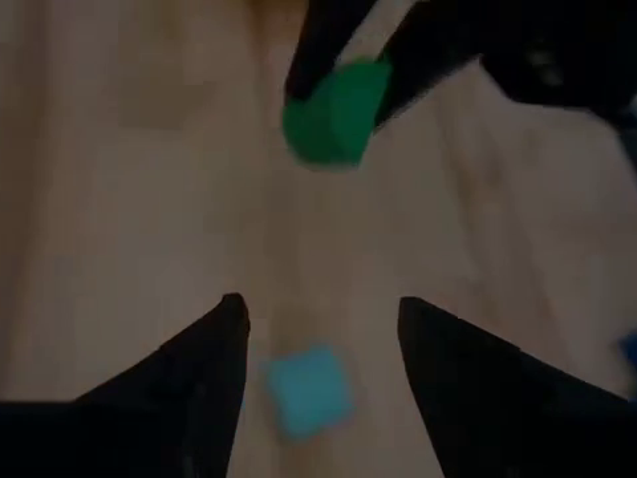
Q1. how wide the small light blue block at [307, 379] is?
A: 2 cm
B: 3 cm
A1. B: 3 cm

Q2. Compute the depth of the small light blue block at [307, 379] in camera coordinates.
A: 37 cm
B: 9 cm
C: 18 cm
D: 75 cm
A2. C: 18 cm

